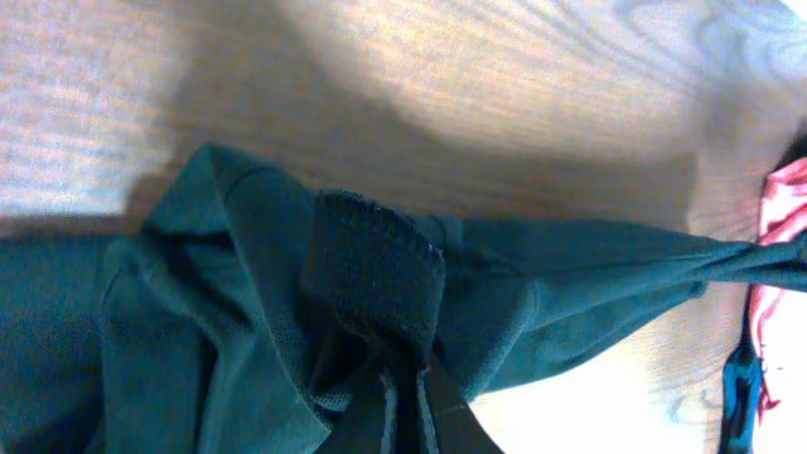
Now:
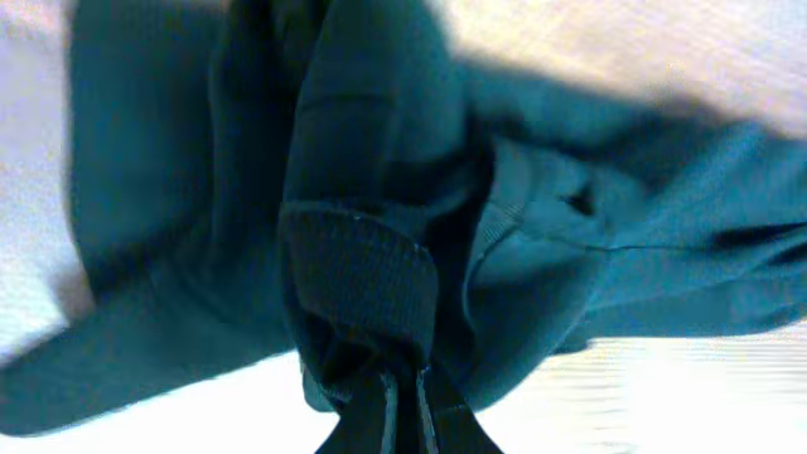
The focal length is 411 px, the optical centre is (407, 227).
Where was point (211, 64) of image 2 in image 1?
[102, 272]
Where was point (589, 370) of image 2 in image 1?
hidden
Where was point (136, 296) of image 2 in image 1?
out of view
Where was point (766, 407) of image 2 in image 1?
[575, 418]
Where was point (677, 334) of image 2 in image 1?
[504, 385]
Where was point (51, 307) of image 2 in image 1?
out of view
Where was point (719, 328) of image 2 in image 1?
[535, 375]
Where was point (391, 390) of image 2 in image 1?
on the gripper
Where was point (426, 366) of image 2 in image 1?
on the gripper
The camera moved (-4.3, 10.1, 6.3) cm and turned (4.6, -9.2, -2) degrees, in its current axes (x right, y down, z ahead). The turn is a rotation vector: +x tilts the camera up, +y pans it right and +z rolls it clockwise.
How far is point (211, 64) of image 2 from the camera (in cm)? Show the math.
Match in image 1: (102, 272)
Lens distortion: small
Corrected for the turn = (102, 272) rotated by (-4.6, 9.2, 2) degrees = (190, 291)
Disparity in y = 291 − 64 = 227 px
Pixels from centre = 291 − 227 = 64 px
Depth = (focal length × move down − pixels from centre × move ahead) / disparity = (411 × 10.1 − 64 × 6.3) / 227 = (4151.1 − 403.2) / 227 = 3747.9 / 227 = 16.5 cm
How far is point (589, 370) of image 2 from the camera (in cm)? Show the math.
Match in image 1: hidden, so can't triangulate
Depth by eye ≈ 25.0 cm
